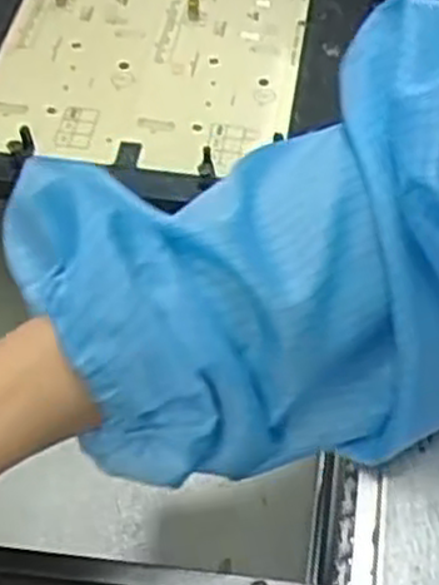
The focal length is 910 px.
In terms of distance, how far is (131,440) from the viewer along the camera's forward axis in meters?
0.326

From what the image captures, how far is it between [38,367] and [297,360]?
9.2cm

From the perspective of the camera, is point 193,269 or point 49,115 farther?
point 49,115

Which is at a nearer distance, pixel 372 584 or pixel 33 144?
pixel 372 584

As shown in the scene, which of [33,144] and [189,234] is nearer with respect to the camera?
[189,234]

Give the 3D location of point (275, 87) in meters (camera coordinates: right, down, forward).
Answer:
(0.033, -0.119, 0.530)

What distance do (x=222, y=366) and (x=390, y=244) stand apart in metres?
0.075

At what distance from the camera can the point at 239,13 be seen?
1.848 ft

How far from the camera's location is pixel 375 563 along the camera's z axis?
36.0 cm

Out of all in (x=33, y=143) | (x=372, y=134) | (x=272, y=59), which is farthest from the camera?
(x=272, y=59)

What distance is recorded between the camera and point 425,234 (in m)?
0.315

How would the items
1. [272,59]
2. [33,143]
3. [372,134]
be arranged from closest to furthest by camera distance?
1. [372,134]
2. [33,143]
3. [272,59]

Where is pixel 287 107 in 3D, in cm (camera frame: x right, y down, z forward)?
(3.9, -10.6, 52.2)

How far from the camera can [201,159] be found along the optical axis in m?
0.489

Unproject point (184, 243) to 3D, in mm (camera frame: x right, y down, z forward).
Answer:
(-12, -17, 317)

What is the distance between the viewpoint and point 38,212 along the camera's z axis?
0.324 meters

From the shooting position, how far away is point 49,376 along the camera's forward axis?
298 mm

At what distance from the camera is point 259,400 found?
0.332 metres

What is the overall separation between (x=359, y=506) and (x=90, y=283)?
160 millimetres

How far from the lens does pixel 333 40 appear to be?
554mm

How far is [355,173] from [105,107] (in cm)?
22.3

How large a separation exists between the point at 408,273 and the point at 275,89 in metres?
0.232

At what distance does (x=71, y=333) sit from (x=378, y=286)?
0.376ft
